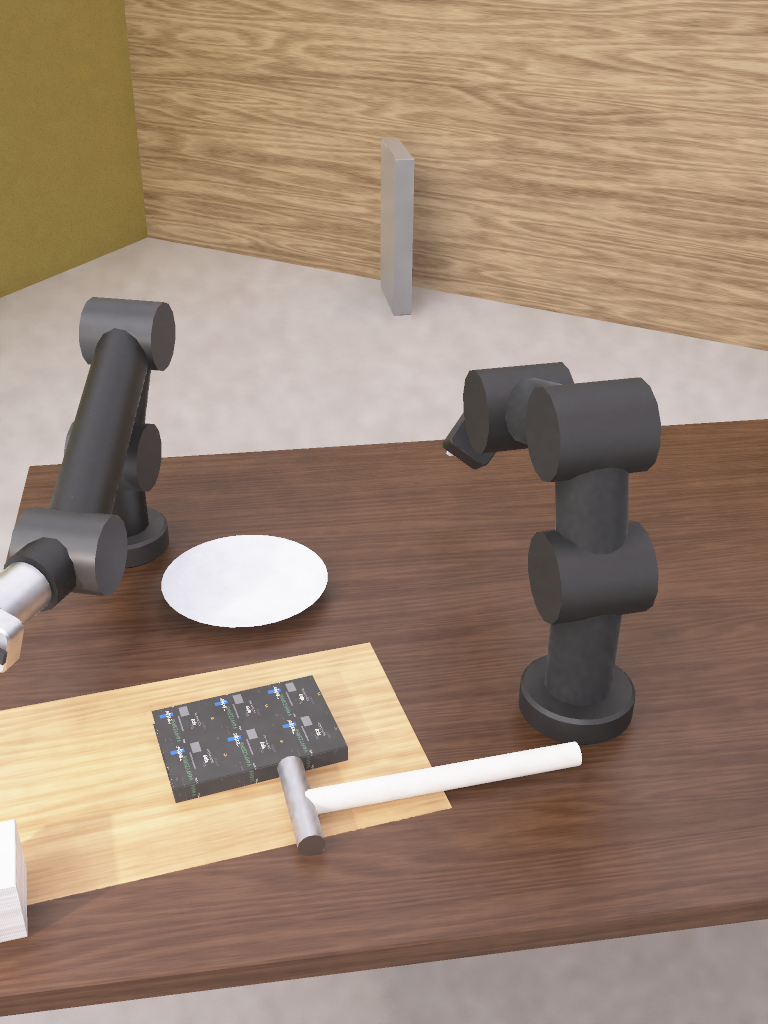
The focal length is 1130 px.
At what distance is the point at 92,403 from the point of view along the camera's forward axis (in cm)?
133.7

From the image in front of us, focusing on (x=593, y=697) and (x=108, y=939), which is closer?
(x=108, y=939)

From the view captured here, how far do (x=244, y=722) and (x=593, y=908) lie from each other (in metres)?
0.406

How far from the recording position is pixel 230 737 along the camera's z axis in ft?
3.857

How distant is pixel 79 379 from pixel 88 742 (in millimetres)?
2705

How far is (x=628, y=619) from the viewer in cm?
139.5

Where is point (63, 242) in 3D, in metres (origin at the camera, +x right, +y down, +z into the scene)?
(-1.314, -1.105, 4.615)

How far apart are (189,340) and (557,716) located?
3080 mm

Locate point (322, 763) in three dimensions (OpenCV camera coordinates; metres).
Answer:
(-0.064, 0.260, 1.165)

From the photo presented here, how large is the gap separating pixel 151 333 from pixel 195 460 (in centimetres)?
36.2

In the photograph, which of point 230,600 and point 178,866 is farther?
point 230,600

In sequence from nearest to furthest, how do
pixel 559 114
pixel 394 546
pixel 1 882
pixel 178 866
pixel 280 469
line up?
1. pixel 1 882
2. pixel 178 866
3. pixel 394 546
4. pixel 280 469
5. pixel 559 114

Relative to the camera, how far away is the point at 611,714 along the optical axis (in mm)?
1189

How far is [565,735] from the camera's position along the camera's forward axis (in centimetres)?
119.2

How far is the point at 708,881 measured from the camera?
104.1cm

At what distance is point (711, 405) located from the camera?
3.580 metres

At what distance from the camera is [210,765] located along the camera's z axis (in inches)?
44.87
